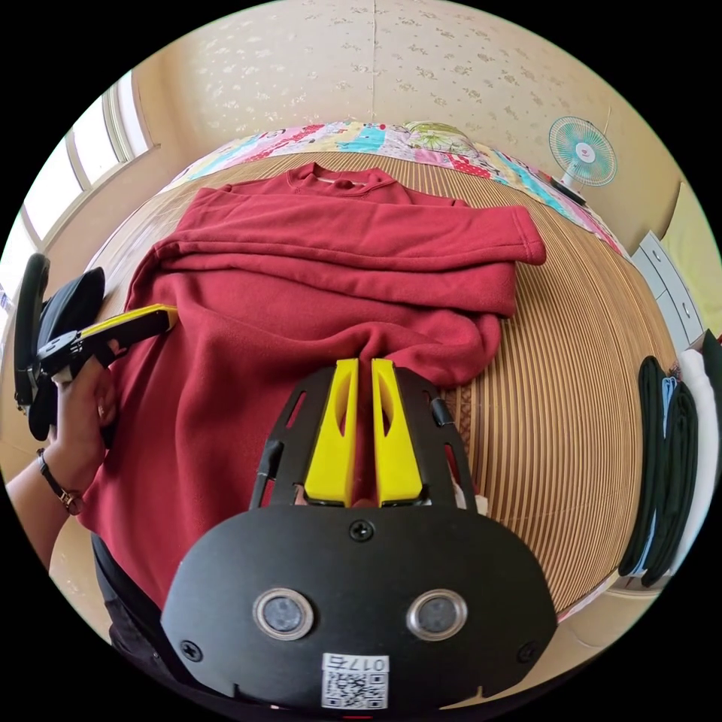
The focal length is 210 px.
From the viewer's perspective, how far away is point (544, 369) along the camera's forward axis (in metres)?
0.16

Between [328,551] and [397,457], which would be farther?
[397,457]

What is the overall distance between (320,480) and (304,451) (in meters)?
0.01

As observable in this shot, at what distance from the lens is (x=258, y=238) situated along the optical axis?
0.585ft

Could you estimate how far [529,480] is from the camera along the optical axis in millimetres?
121

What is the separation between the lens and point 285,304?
0.16m

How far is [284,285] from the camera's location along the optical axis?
0.17m

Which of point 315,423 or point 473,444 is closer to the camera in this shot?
point 315,423

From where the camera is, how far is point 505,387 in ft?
0.50

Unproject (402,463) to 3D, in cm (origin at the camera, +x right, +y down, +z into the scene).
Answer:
(1.5, 3.3, 6.8)

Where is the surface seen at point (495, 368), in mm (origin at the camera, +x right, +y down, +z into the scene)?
(119, -1, 161)

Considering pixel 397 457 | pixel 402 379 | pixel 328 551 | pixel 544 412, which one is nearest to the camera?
pixel 328 551

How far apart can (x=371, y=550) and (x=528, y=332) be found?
0.23m

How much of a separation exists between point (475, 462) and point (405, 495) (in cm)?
10.7

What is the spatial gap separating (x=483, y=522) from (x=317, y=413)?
2.84 inches

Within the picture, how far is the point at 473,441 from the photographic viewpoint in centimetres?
13.9

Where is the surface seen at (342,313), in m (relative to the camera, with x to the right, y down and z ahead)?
(-0.013, -0.043, 0.159)

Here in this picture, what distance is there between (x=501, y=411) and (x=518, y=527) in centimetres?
9.7

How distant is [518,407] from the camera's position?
0.15 metres

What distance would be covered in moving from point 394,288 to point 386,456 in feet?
0.44

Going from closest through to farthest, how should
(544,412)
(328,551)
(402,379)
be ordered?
(328,551)
(402,379)
(544,412)

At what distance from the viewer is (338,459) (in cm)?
6.9

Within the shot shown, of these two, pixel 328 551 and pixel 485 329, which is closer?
pixel 328 551
